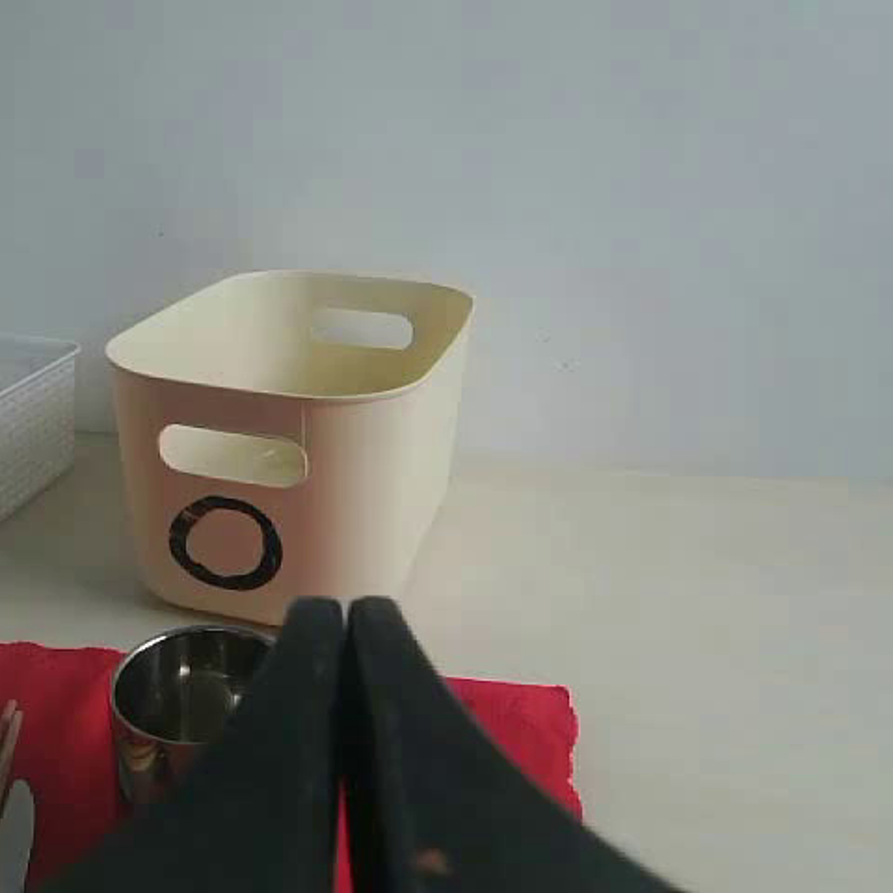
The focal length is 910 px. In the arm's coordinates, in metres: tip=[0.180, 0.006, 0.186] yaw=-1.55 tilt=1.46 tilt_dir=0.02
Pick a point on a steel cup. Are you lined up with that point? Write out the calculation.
Steel cup: at (179, 706)
Where the gripper would land, going straight down: below the picture
Gap right in the picture: about -0.061 m
Gap up in the picture: about 0.179 m
Picture right, in the arm's axes = (cos(yaw), sin(yaw)) = (cos(-1.55), sin(-1.55)) = (0.021, -1.000)
Picture up, in the arm's axes = (-sin(yaw), cos(yaw)) = (1.000, 0.021)
Move = gap right * picture right + gap up * picture up = -0.061 * (0.021, -1.000) + 0.179 * (1.000, 0.021) = (0.178, 0.065) m
Goal = tip + move = (0.180, 0.006) + (0.178, 0.065) = (0.358, 0.071) m
Distance to move = sqrt(0.178^2 + 0.065^2) = 0.189 m
Lined up (within 0.02 m)? 0.189 >= 0.02, so no
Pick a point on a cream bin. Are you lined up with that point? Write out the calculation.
Cream bin: at (289, 436)
Where the gripper would land, going straight down: below the picture
Gap right in the picture: about -0.023 m
Gap up in the picture: about 0.300 m
Picture right, in the arm's axes = (cos(yaw), sin(yaw)) = (cos(-1.55), sin(-1.55)) = (0.021, -1.000)
Picture up, in the arm's axes = (-sin(yaw), cos(yaw)) = (1.000, 0.021)
Move = gap right * picture right + gap up * picture up = -0.023 * (0.021, -1.000) + 0.300 * (1.000, 0.021) = (0.300, 0.029) m
Goal = tip + move = (0.180, 0.006) + (0.300, 0.029) = (0.480, 0.035) m
Distance to move = sqrt(0.300^2 + 0.029^2) = 0.301 m
Lined up (within 0.02 m)? 0.301 >= 0.02, so no
